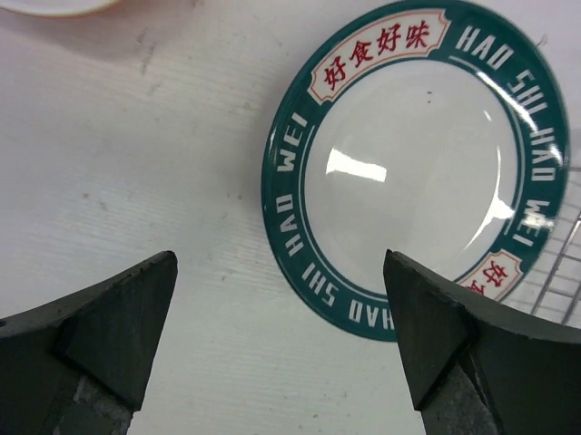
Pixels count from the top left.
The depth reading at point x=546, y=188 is 23.0 cm.
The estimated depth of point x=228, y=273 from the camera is 24.7 cm.
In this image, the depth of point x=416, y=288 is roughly 11.1 cm.
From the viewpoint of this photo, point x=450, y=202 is 23.4 cm away.
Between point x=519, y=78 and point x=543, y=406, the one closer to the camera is point x=543, y=406.
